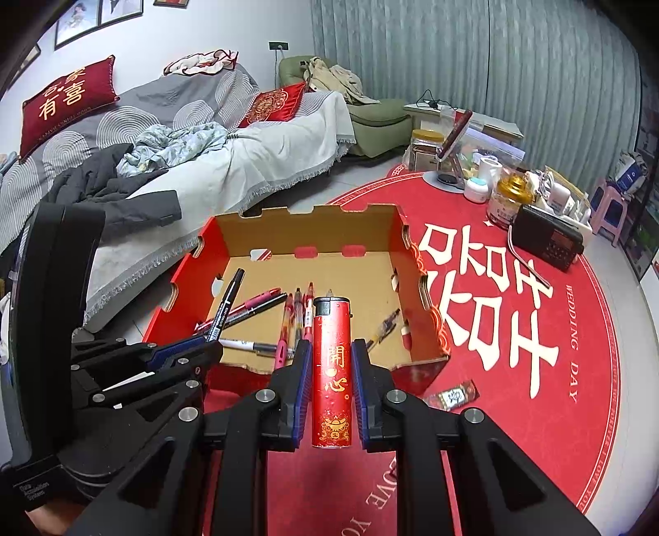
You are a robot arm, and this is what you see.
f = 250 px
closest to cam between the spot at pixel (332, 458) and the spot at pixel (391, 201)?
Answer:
The spot at pixel (332, 458) is nearer the lens.
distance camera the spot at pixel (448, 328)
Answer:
The spot at pixel (448, 328) sits about 12.0 inches away.
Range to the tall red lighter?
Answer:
4.5 inches from the camera.
